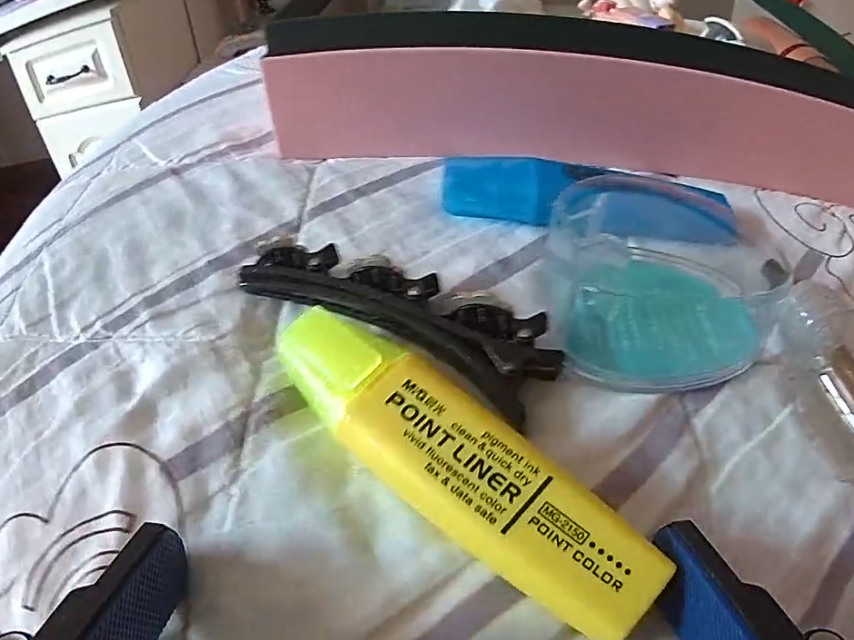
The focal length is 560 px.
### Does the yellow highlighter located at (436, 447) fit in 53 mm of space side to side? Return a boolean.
true

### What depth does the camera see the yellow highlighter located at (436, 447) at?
108 mm

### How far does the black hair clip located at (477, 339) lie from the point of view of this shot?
132 mm

